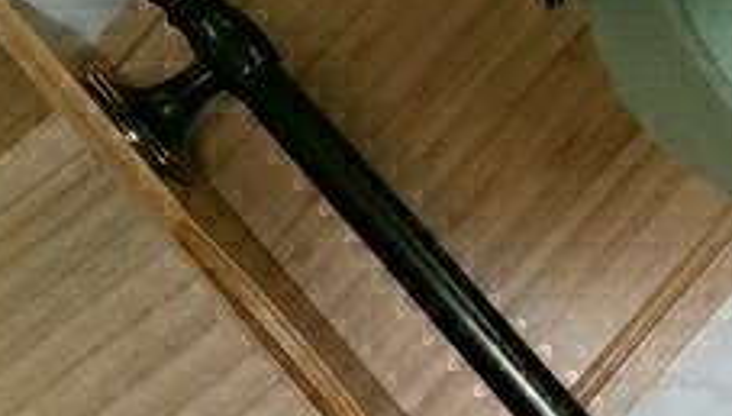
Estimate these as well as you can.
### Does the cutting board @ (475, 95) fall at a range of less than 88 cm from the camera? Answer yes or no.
yes

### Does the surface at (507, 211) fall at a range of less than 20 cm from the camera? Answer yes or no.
no

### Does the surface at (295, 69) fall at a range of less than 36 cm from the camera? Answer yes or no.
no

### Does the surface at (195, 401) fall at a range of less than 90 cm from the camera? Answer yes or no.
yes

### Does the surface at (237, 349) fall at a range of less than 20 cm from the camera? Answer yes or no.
no

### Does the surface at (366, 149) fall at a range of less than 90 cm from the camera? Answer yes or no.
yes

